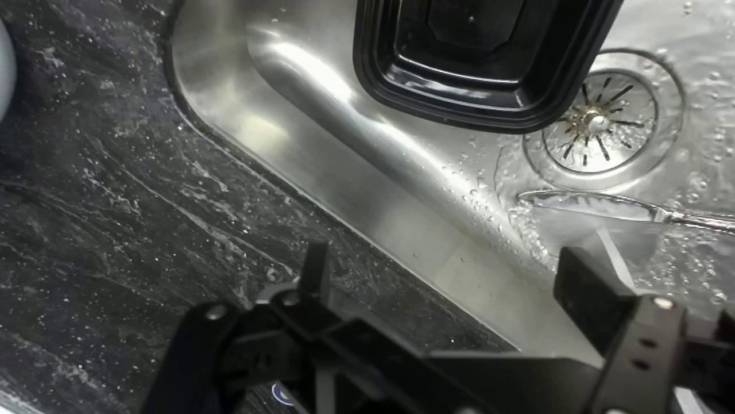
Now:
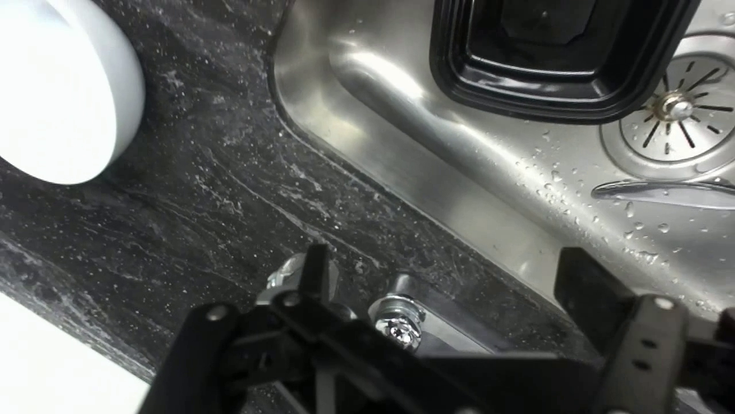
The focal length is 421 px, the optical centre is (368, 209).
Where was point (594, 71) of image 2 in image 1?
[518, 80]
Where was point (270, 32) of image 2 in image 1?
[163, 12]
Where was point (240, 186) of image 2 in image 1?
[137, 183]
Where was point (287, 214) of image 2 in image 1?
[191, 215]
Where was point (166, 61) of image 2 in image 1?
[41, 35]
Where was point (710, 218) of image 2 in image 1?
[621, 229]
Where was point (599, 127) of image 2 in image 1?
[523, 137]
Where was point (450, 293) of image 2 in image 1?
[366, 303]
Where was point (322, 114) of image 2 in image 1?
[233, 107]
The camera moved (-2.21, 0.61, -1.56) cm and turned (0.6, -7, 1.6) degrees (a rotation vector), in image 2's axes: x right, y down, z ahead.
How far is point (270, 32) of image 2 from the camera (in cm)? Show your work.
In image 1: (163, 12)
Lens distortion: small
Corrected for the turn = (163, 12) rotated by (-0.6, 7, -1.6) degrees = (219, 32)
Disparity in x = 219 - 270 = -51 px
Pixels from centre = 219 - 368 = -149 px
Depth = (focal length * move right - pixels from centre * move ahead) / disparity = (421 * (-2.21) - (-149) * (-1.56)) / (-51) = (-930.41 - 232.44) / (-51) = -1162.85 / (-51) = 22.8 cm
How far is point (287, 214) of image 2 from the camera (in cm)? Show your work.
In image 1: (191, 215)
Lens distortion: small
Corrected for the turn = (191, 215) rotated by (-0.6, 7, -1.6) degrees = (249, 223)
Disparity in x = 249 - 287 = -38 px
Pixels from centre = 249 - 368 = -119 px
Depth = (focal length * move right - pixels from centre * move ahead) / disparity = (421 * (-2.21) - (-119) * (-1.56)) / (-38) = (-930.41 - 185.64) / (-38) = -1116.05 / (-38) = 29.4 cm
